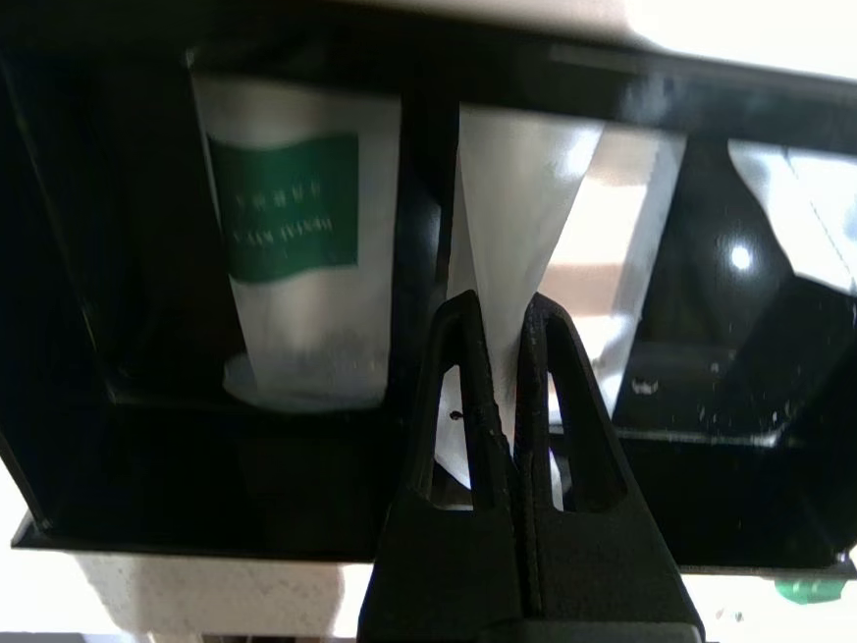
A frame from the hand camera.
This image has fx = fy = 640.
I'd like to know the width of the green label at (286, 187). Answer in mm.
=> About 25 mm.
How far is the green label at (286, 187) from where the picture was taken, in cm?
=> About 11.1 cm.
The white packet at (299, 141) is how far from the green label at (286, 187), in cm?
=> About 0.9 cm.
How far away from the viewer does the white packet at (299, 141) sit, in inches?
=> About 4.2 in.
